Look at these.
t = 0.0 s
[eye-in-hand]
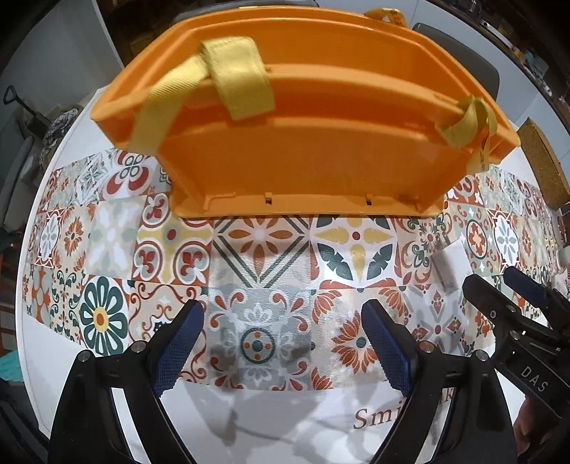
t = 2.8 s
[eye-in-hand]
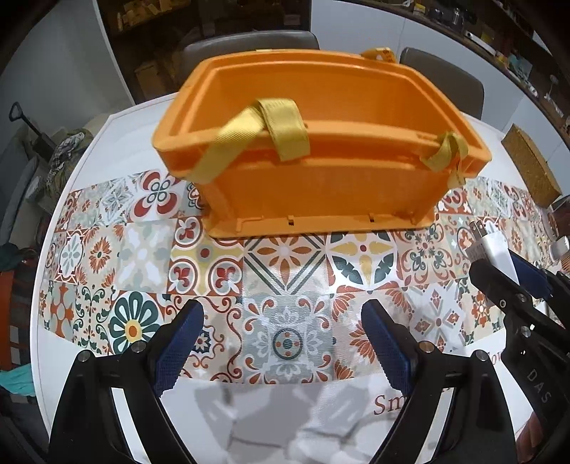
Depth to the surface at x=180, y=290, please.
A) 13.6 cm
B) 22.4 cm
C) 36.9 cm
B
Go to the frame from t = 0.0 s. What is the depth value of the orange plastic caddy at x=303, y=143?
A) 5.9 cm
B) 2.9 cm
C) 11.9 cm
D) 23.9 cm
C
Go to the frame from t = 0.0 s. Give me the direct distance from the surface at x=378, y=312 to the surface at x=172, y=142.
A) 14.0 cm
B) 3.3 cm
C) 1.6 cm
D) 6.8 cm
A
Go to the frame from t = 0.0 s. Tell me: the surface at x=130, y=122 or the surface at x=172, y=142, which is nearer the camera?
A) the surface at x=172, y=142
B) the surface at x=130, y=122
B
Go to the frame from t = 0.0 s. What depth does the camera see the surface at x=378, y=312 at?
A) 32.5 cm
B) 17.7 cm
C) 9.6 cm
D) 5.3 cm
C
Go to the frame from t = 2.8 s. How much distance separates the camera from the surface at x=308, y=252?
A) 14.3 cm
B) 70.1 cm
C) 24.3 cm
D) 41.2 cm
C
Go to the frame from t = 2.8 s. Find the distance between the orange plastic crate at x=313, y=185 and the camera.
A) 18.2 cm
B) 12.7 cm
A
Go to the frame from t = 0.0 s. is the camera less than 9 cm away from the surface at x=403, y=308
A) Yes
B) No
B
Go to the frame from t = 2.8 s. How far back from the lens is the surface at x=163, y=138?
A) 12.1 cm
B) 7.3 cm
A
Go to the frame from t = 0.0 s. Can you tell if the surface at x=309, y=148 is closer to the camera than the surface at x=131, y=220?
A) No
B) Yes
B
